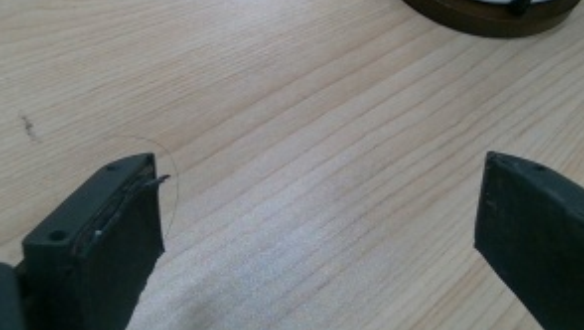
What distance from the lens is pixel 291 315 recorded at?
0.139m

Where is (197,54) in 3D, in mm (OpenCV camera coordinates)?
(-42, -49, 190)

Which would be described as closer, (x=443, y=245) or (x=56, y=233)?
(x=56, y=233)

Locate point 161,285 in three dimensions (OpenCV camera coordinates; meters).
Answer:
(-0.042, 0.039, 0.140)

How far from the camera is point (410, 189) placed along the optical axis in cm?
16.5

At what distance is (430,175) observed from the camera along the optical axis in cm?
16.9

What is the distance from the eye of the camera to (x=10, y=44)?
0.183 metres

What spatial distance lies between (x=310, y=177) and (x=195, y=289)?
58 millimetres

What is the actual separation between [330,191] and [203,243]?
0.050 m

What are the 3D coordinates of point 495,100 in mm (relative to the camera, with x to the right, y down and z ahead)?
(89, -28, 192)

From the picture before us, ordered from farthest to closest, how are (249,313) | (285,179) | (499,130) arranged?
1. (499,130)
2. (285,179)
3. (249,313)

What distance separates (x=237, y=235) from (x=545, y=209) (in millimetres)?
98

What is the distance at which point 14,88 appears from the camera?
0.565ft

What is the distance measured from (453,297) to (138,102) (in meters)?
0.139

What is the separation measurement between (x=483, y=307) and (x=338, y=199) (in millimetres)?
59

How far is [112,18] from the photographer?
19.6cm

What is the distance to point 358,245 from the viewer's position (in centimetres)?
15.3

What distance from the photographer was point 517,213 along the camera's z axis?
3.35 inches

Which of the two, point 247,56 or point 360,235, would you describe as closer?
point 360,235

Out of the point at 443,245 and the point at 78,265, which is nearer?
the point at 78,265

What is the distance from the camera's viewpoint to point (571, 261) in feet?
0.236

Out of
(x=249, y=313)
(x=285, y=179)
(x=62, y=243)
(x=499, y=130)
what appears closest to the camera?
(x=62, y=243)

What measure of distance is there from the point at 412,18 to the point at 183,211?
0.146 m
